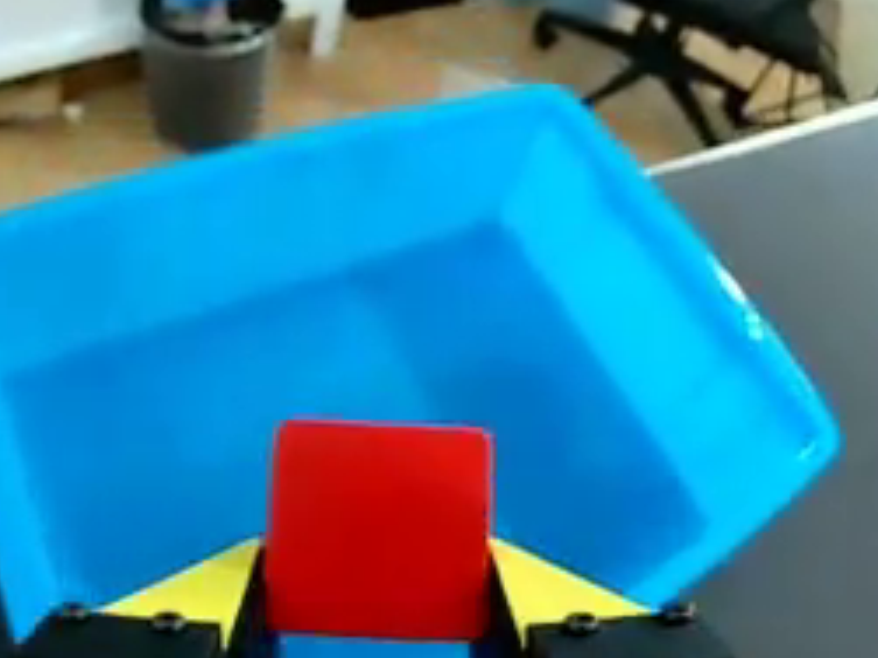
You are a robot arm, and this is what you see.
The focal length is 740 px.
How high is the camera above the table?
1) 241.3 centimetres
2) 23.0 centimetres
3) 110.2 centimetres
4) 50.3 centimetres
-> 2)
